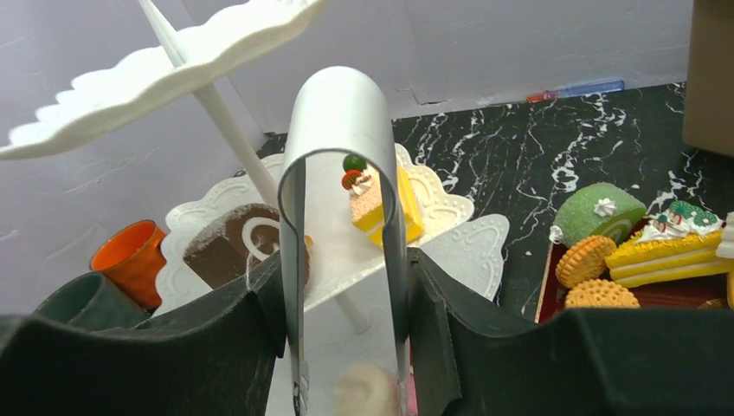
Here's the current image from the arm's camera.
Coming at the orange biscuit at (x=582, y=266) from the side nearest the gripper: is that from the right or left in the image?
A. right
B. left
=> B.
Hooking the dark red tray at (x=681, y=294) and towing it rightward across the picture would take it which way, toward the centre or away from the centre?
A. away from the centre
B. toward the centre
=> A.
